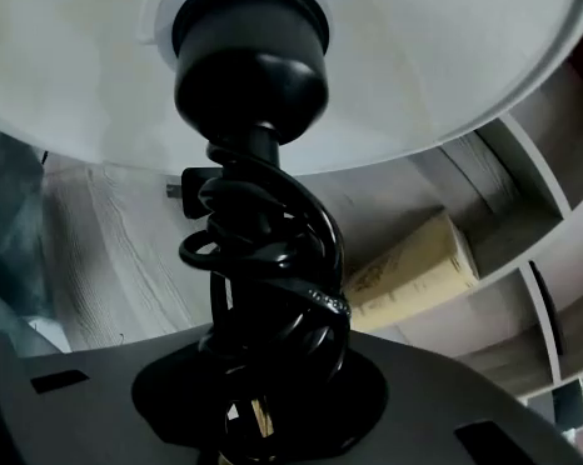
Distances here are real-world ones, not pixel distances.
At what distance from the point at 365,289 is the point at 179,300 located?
27.9 cm

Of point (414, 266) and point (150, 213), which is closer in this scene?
point (414, 266)

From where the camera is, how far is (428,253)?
0.690 ft

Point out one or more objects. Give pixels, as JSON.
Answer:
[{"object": "black bulb socket", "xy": [248, 65]}]

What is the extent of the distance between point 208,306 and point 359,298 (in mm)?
226

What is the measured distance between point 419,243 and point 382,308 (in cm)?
11.1

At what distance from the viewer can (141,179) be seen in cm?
28.5

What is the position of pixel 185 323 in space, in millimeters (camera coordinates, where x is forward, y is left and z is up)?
(223, 142, -127)

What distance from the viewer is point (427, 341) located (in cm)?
36.9

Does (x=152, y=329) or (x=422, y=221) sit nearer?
(x=152, y=329)

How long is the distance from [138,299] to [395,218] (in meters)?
0.433

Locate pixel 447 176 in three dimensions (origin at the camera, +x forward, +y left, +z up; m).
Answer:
(0.249, -0.248, 0.083)

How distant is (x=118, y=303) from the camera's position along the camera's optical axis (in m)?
0.184

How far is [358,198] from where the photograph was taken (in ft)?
1.177

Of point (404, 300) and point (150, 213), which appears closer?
point (404, 300)

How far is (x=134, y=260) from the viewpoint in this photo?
0.726ft

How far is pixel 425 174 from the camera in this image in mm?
269

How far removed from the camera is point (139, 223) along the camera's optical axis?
0.250 metres
